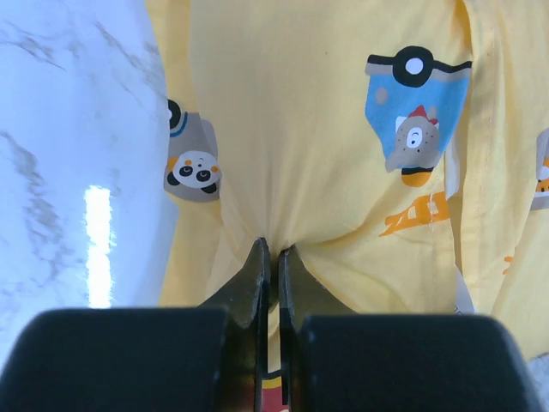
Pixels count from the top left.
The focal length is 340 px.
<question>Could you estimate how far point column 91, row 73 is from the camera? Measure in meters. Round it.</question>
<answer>Approx. 0.20m.</answer>
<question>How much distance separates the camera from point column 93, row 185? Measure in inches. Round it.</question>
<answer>Approx. 8in.</answer>
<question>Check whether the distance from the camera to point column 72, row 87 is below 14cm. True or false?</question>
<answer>False.</answer>
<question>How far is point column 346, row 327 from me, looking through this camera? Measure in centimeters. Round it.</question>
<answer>Approx. 3cm.</answer>
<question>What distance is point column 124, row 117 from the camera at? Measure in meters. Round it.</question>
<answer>Approx. 0.21m.</answer>
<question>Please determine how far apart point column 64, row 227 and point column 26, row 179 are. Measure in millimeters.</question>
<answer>Approx. 34mm.</answer>
